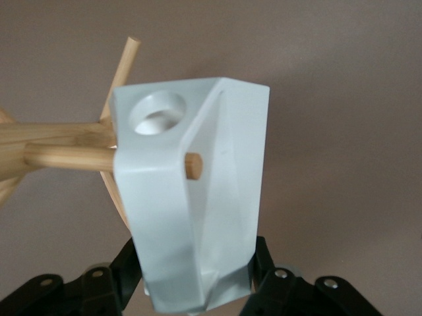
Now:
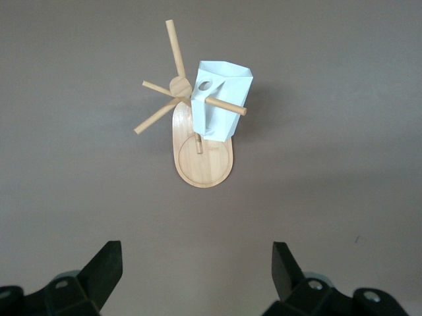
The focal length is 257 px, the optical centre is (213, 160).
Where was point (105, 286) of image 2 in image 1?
on the gripper
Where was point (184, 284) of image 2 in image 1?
out of view
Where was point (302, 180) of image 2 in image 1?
[325, 182]
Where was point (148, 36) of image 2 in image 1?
[0, 41]
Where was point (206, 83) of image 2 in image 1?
moved
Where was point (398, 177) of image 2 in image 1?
out of view
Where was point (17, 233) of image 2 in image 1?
out of view
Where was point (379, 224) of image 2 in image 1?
out of view
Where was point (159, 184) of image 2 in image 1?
hidden
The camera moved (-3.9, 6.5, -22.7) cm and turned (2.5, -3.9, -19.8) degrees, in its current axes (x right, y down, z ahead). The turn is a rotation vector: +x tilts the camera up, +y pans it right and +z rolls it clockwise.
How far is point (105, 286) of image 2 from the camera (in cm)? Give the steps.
Same point in image 1: it moves with the camera, so can't triangulate
Depth ≈ 12.9 cm
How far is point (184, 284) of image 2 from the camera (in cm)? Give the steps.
Same point in image 1: out of view, so can't triangulate
Depth ≈ 64.5 cm
